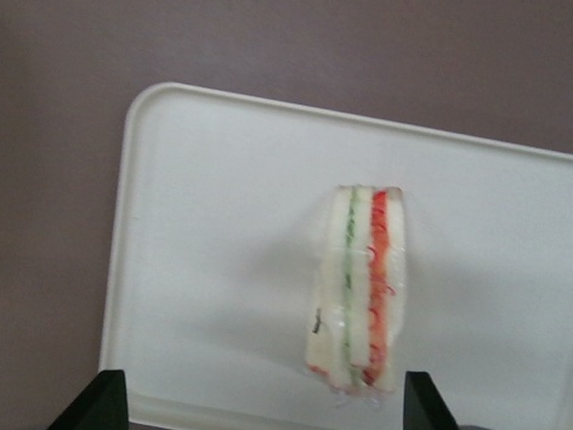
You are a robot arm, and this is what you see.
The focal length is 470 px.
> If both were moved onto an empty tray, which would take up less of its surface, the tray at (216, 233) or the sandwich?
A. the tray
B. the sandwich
B
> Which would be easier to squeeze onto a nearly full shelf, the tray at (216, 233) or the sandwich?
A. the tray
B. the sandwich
B
